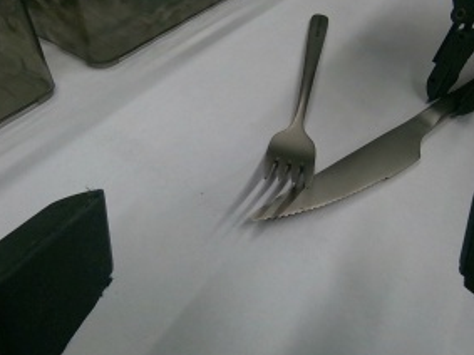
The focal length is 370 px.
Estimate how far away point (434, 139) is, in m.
0.199
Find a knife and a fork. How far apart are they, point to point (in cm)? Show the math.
Knife: at (389, 153), depth ≈ 18.4 cm
Fork: at (290, 151), depth ≈ 17.9 cm
Offset in the image plane ≈ 5.1 cm
Depth offset = 18.4 − 17.9 = 0.5 cm
Distance = √(offset in the image plane² + depth offset²) = √(5.1² + 0.5²) = 5.1 cm
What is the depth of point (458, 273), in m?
0.147
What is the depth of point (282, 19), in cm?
26.5
